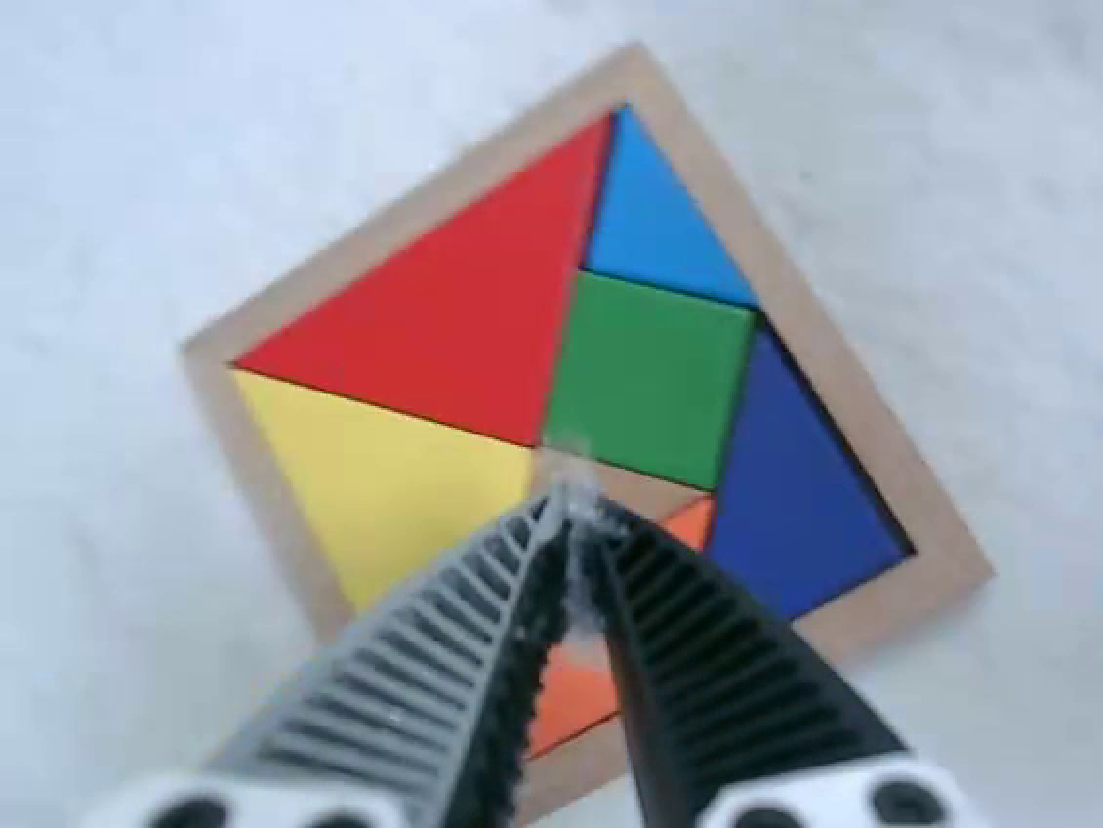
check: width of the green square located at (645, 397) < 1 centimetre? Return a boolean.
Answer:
false
